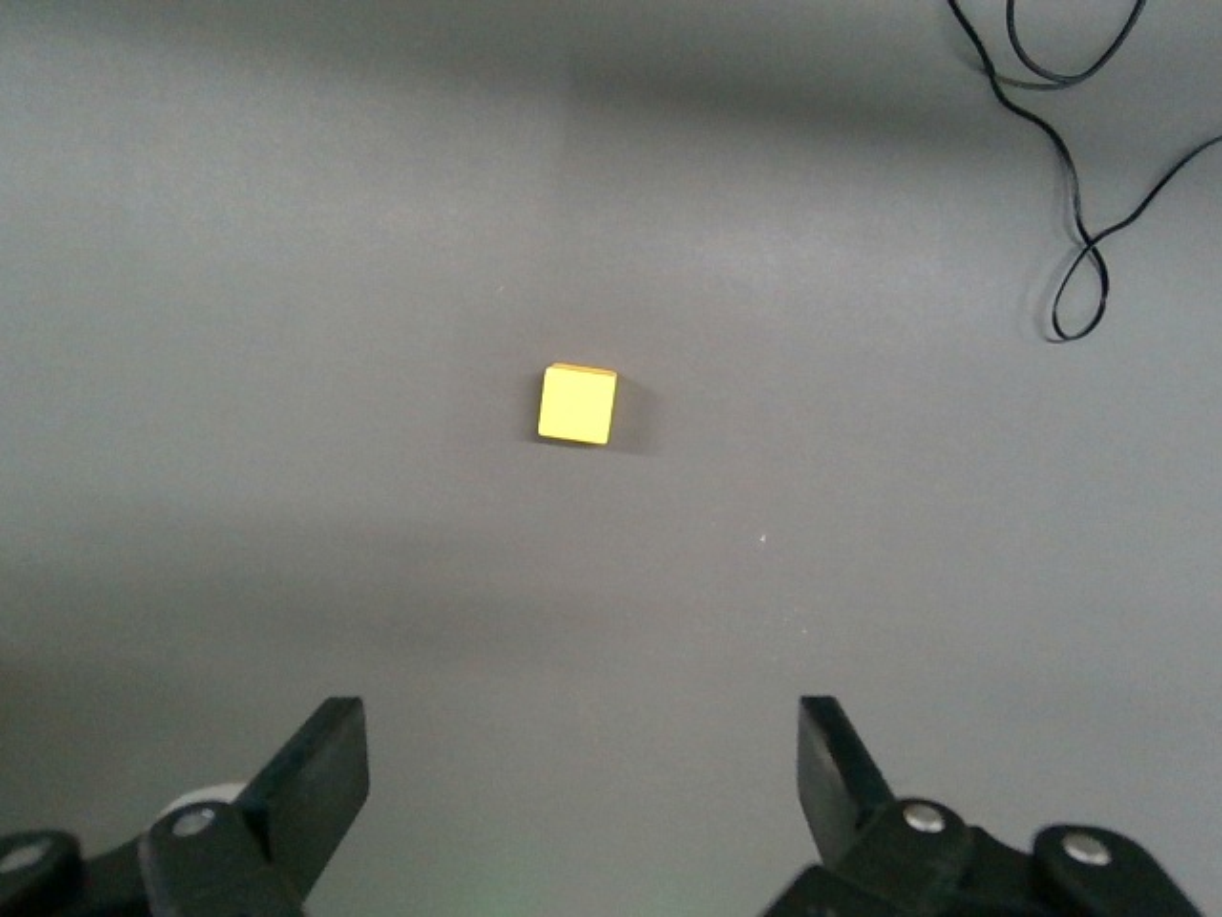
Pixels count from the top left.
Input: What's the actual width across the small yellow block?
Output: 4.9 centimetres.
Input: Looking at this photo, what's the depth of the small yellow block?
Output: 53.1 centimetres.
